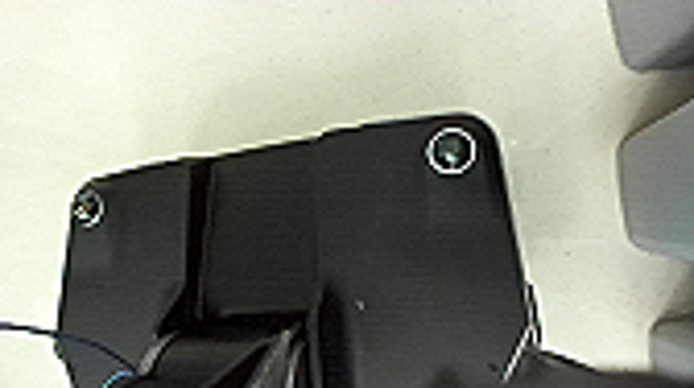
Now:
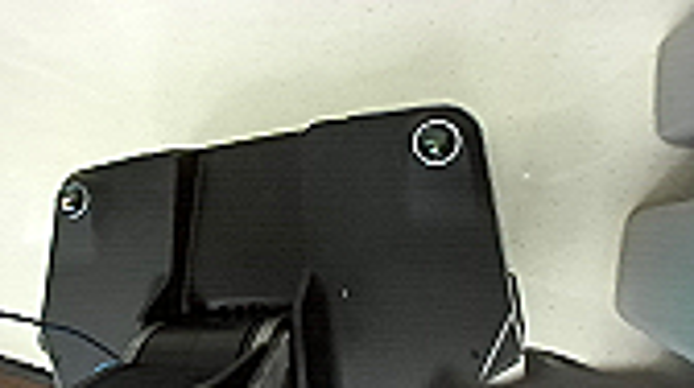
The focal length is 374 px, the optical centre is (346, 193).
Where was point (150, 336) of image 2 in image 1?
[167, 345]
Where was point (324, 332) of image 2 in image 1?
[340, 344]
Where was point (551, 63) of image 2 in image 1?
[564, 66]
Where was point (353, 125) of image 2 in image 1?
[366, 134]
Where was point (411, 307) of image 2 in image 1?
[427, 319]
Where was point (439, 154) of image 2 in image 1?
[455, 162]
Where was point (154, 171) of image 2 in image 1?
[168, 179]
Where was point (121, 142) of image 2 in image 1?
[132, 148]
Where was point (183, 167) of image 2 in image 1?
[196, 175]
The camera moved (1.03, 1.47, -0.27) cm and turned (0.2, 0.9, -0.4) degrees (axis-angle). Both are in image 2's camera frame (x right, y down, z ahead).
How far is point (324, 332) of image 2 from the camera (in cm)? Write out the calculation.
Same point in image 1: (340, 344)
Lens distortion: small
Without the rotation = (340, 344) rotated by (-0.2, -0.9, 0.4) degrees = (333, 346)
Parallax in y = 346 − 332 = 14 px
Pixels from centre = 346 − 193 = 153 px
Depth = (focal length × move down − pixels from centre × move ahead) / parallax = (374 × 1.47 − 153 × (-0.27)) / 14 = (549.78 − (-41.31)) / 14 = 591.09 / 14 = 42.2 cm
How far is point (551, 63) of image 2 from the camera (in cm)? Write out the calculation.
Same point in image 1: (564, 66)
Lens distortion: small
Without the rotation = (564, 66) rotated by (-0.2, -0.9, 0.4) degrees = (557, 70)
Parallax in y = 70 − 63 = 7 px, too small to triangulate
Estimated depth ≈ 68.4 cm
